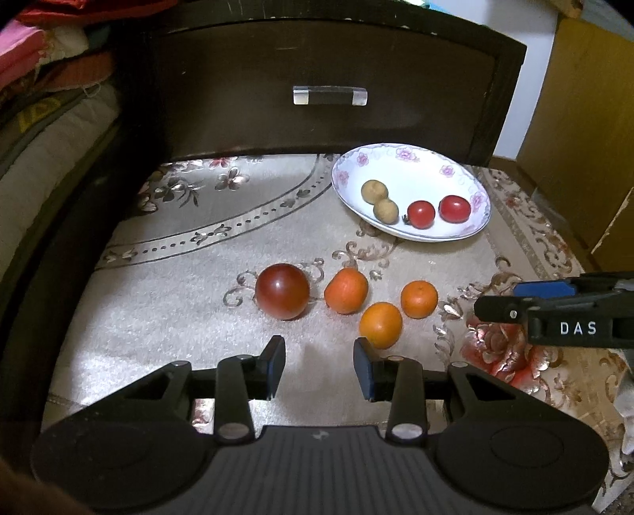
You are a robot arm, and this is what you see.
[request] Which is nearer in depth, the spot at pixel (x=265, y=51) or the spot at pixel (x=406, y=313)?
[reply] the spot at pixel (x=406, y=313)
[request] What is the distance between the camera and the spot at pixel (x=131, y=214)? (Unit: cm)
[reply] 29.8 centimeters
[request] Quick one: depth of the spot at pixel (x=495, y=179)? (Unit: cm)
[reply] 37.2 centimeters
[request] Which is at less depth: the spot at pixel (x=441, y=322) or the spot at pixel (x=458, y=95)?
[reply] the spot at pixel (x=441, y=322)
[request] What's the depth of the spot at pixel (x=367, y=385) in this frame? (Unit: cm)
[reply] 10.2 centimeters
